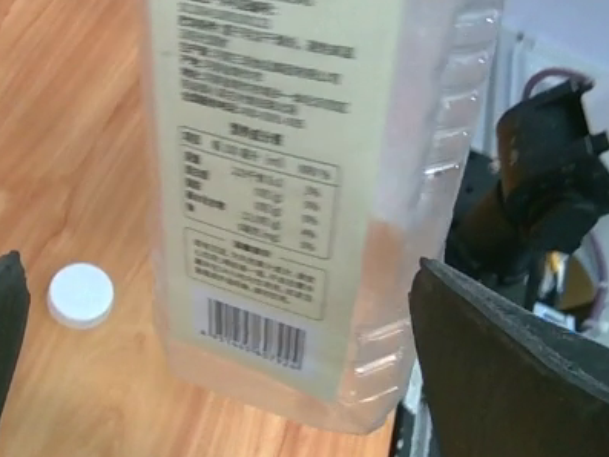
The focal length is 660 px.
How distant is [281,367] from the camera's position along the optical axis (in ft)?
0.59

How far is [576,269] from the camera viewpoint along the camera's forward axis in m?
0.57

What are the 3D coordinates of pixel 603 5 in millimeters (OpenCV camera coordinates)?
(301, -227, 698)

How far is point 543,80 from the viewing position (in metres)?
0.70

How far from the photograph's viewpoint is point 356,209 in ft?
0.48

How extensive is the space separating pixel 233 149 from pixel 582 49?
69.2 centimetres

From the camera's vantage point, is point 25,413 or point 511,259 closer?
point 25,413

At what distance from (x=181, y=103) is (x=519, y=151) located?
0.35 m

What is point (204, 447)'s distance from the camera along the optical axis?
387 millimetres

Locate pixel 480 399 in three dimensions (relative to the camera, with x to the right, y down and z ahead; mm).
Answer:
(29, 28, 116)

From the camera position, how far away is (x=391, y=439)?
43.8 centimetres

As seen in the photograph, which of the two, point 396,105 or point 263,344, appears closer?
point 396,105

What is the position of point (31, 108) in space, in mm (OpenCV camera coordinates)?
(-199, -88, 460)

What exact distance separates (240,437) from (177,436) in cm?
3.8

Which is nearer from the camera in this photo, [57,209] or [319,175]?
[319,175]

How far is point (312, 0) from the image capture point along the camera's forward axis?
0.408 ft

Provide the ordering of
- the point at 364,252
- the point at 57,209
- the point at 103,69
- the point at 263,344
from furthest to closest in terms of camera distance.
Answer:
1. the point at 103,69
2. the point at 57,209
3. the point at 263,344
4. the point at 364,252

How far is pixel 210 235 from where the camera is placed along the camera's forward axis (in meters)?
0.16

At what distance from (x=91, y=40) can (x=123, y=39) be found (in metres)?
0.03

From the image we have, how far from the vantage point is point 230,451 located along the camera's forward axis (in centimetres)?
39.2

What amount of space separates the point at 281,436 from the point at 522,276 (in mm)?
237

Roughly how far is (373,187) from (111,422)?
28.7cm

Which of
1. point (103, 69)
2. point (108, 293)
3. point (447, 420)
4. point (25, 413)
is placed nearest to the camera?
point (447, 420)
